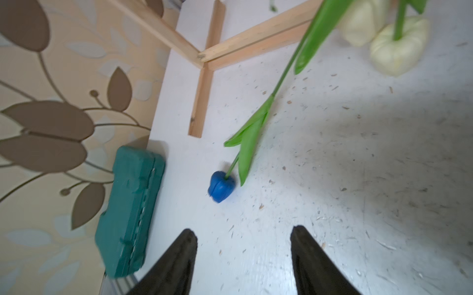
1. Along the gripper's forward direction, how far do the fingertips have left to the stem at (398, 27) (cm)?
About 11 cm.
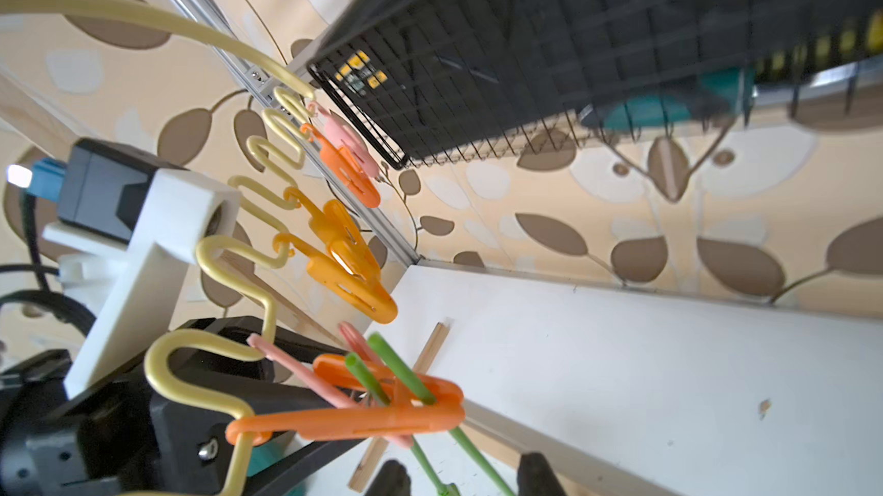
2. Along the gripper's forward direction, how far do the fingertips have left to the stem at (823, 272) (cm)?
About 22 cm.
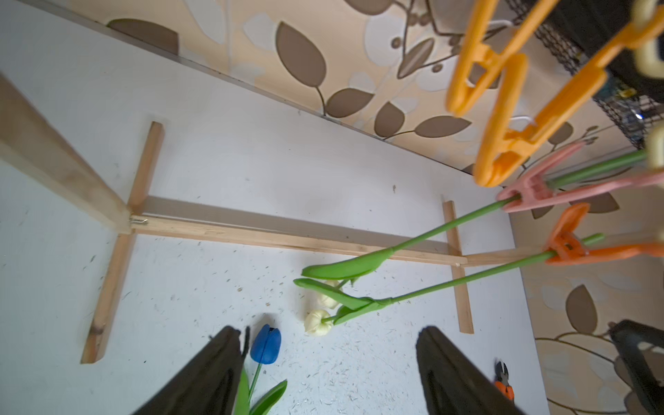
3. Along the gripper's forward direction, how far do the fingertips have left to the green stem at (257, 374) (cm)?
About 12 cm.
